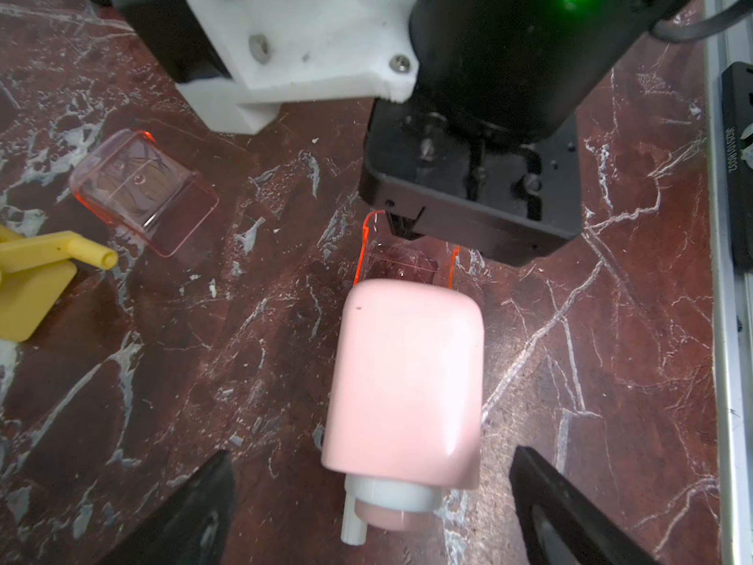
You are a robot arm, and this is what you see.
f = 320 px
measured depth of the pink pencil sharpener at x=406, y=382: 4.2in
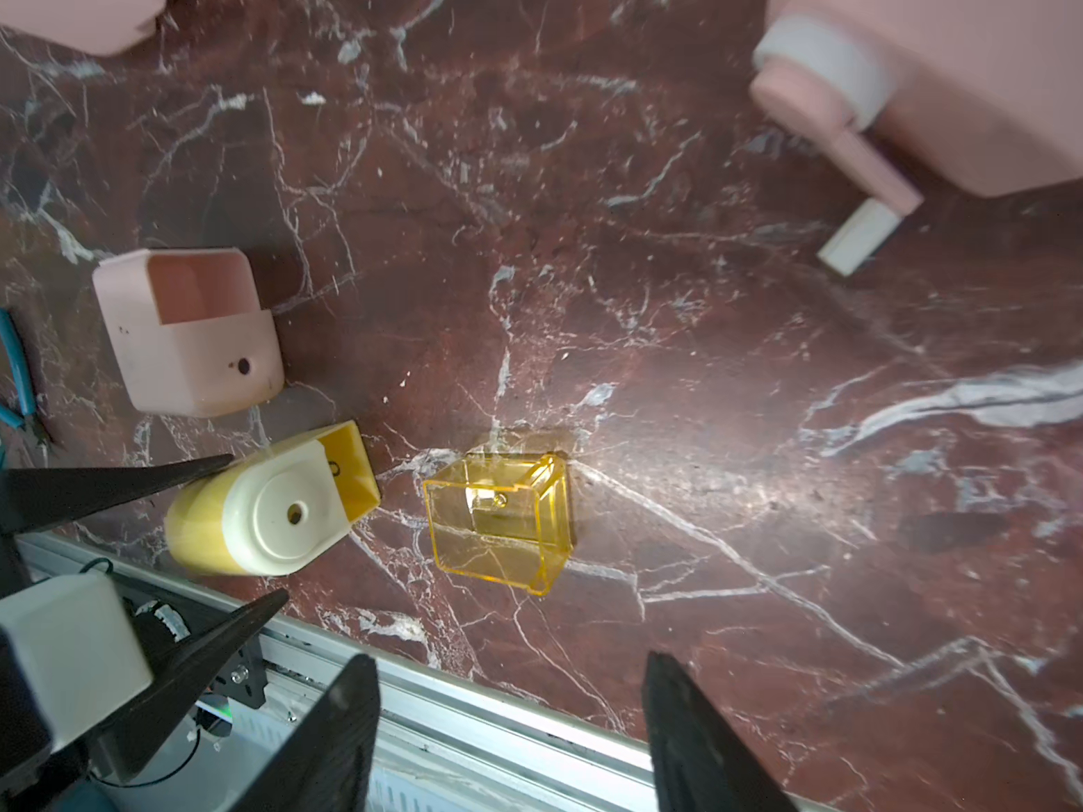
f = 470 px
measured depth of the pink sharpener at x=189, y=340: 8.8in
